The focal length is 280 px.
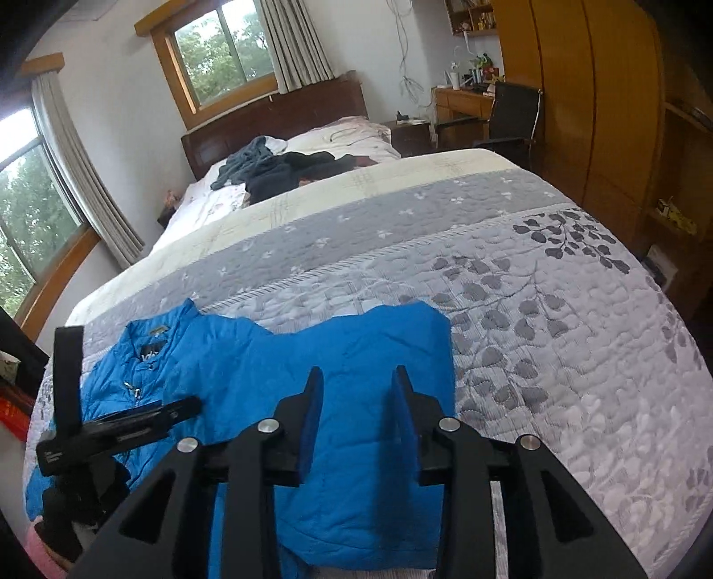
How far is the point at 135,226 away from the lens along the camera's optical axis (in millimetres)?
1782

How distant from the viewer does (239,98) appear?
1865 mm

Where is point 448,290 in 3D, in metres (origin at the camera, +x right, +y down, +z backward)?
(0.097, -0.014, -0.277)

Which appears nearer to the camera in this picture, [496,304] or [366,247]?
[496,304]

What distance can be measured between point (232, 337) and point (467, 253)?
0.28 m

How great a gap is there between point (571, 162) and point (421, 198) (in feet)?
4.20

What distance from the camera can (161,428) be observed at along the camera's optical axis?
15.0cm

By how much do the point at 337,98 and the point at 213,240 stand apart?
227.7 cm

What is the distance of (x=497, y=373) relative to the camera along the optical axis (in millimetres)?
206

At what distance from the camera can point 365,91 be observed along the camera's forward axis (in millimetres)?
2022

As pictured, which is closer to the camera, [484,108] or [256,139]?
[484,108]

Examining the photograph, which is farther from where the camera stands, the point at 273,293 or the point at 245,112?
the point at 245,112

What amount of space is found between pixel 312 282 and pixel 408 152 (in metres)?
2.33

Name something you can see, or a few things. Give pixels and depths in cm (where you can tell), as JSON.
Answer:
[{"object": "wooden headboard", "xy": [276, 116], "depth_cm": 200.8}, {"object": "wardrobe", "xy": [579, 112]}, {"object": "black chair", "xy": [513, 116], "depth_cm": 112.0}, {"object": "jacket", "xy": [250, 356], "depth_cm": 24.0}]

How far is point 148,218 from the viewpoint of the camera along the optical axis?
1986 millimetres

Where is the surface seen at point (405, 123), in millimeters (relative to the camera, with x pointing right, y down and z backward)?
(450, -1654, -2086)

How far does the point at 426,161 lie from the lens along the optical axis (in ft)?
1.72

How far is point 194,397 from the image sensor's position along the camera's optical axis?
21.8 cm
